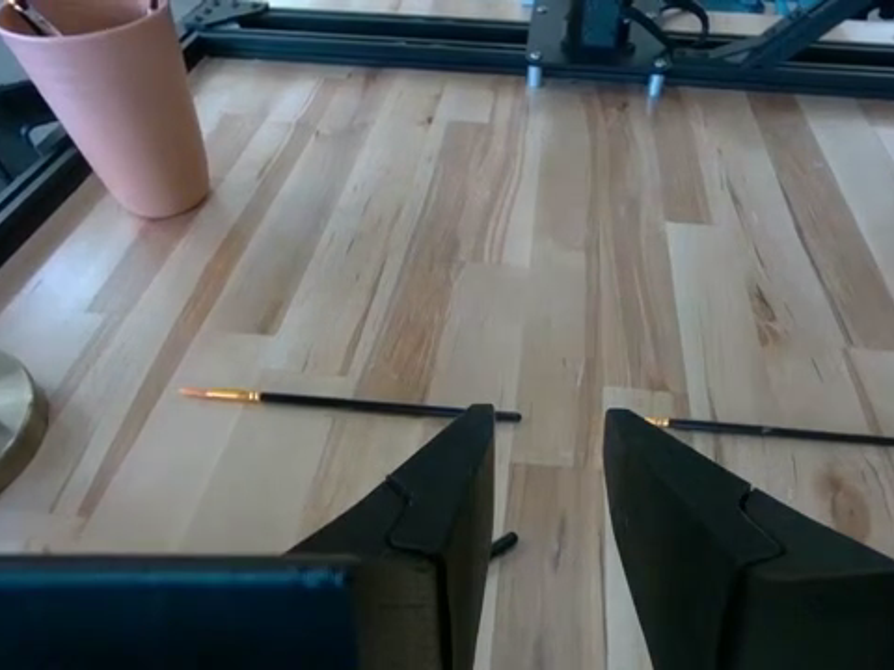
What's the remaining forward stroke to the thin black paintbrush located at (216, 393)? About 7.1 inches along the axis.
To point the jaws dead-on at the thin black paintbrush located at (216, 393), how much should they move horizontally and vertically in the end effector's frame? The gripper should go 6.0 inches left and 2.9 inches down.
